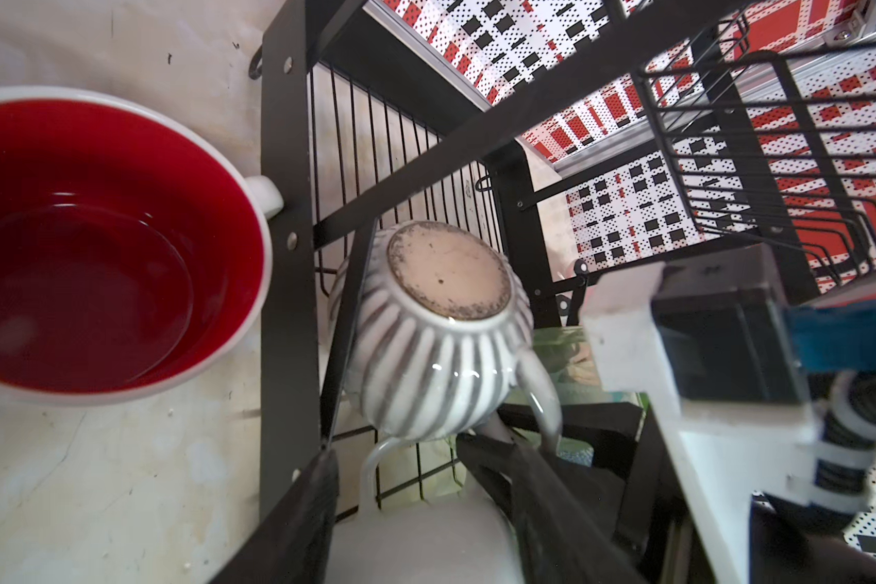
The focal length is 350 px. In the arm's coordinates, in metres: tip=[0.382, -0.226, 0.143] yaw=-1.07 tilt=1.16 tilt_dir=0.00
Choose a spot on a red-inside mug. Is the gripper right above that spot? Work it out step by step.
Red-inside mug: at (100, 256)
Going straight down, the gripper lands at: (233, 462)
Gap right in the picture ≈ -0.077 m
Gap up in the picture ≈ 0.073 m
Picture right, in the arm's axes = (cos(yaw), sin(yaw)) = (cos(-1.07), sin(-1.07)) = (0.480, -0.877)
Picture up, in the arm's axes = (-sin(yaw), cos(yaw)) = (0.877, 0.480)
Move = gap right × picture right + gap up × picture up = -0.077 × (0.480, -0.877) + 0.073 × (0.877, 0.480) = (0.027, 0.103) m
Goal = tip + move = (0.382, -0.226) + (0.027, 0.103) = (0.409, -0.123) m
Distance to move = √(0.027² + 0.103²) = 0.106 m
Lined up (within 0.02 m)? 0.106 ≥ 0.02, so no
